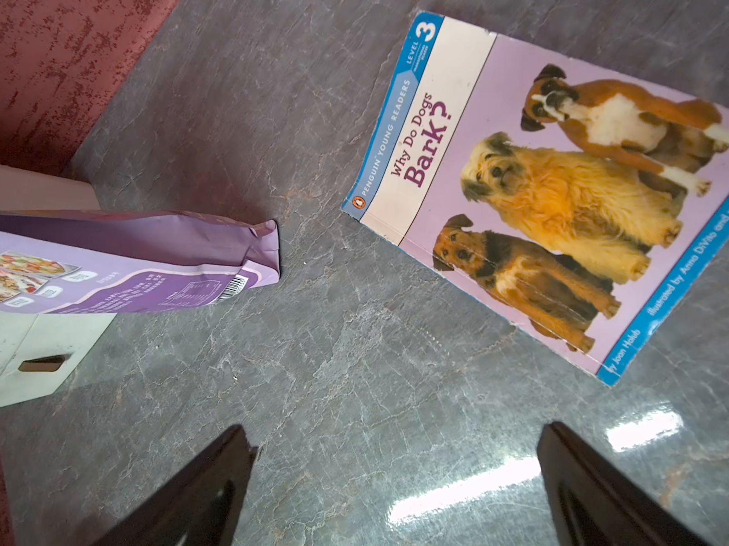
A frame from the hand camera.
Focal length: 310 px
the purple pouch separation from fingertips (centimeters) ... 21
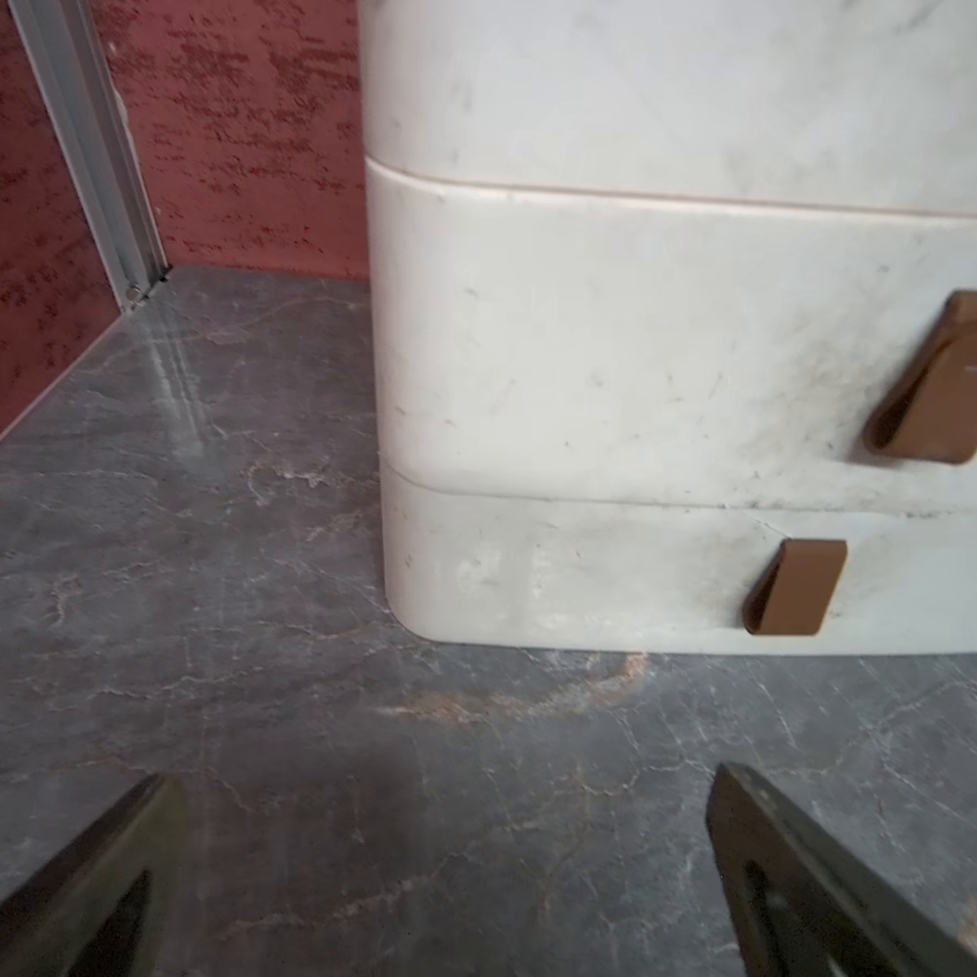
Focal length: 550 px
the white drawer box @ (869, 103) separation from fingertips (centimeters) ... 13
